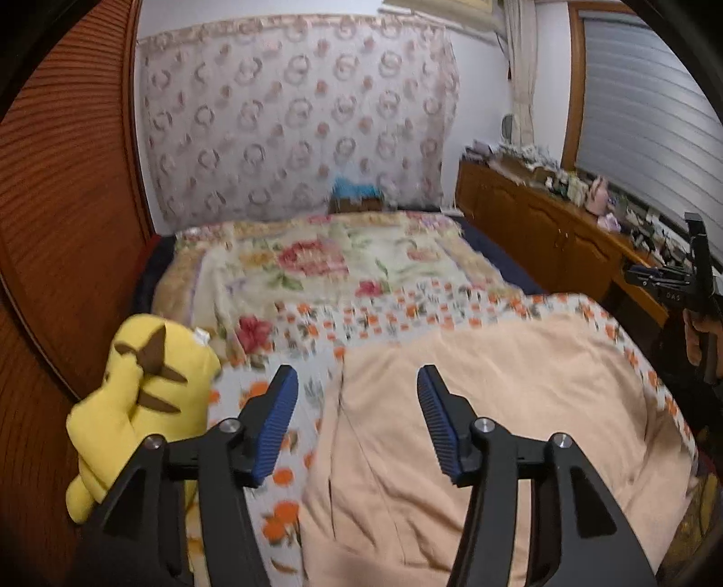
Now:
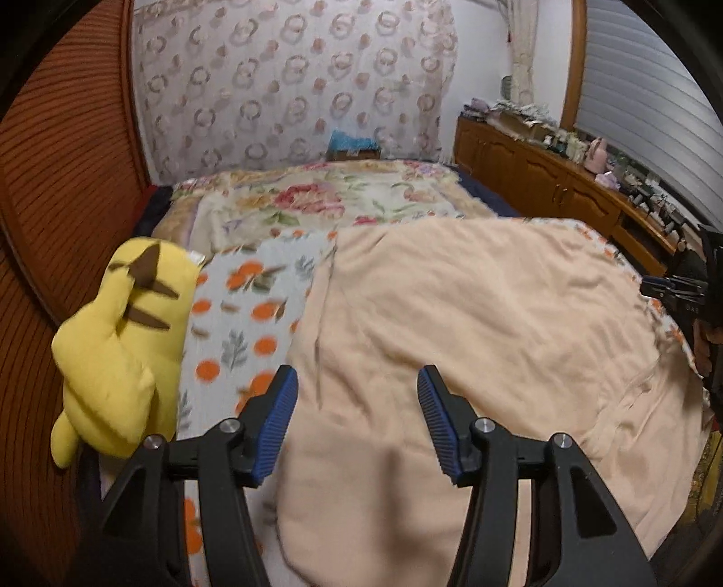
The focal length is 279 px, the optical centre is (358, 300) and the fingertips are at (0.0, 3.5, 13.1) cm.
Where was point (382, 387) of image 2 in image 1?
[385, 519]
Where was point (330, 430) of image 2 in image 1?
[343, 556]
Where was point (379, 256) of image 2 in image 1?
[386, 386]
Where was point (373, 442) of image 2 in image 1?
[378, 563]
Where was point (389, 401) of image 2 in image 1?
[391, 529]
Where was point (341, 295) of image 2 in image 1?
[350, 431]
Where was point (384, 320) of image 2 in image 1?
[389, 458]
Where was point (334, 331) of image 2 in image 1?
[344, 470]
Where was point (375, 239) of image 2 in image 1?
[381, 366]
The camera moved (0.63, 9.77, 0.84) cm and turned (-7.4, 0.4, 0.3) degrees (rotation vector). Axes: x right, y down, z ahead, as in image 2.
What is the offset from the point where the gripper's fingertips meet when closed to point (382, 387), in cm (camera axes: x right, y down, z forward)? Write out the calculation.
Match in image 1: (385, 519)
Lens distortion: too large to triangulate
Depth ~ 19.4 cm
Right of the camera ~ 1.7 cm
Down from the camera ~ 6.3 cm
From the fingertips = (right, down, depth) - fingertips = (1.7, 6.3, 19.4) - (0.0, 3.5, 13.1) = (1.7, 2.8, 6.3) cm
Between the fingers? no
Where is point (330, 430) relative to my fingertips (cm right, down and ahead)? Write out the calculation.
Match in image 1: (343, 556)
Lens distortion: too large to triangulate
Depth ~ 17.1 cm
Right of the camera ~ -1.9 cm
Down from the camera ~ 8.7 cm
From the fingertips = (right, down, depth) - fingertips = (-1.9, 8.7, 17.1) - (0.0, 3.5, 13.1) = (-1.9, 5.2, 4.0) cm
Between the fingers? no
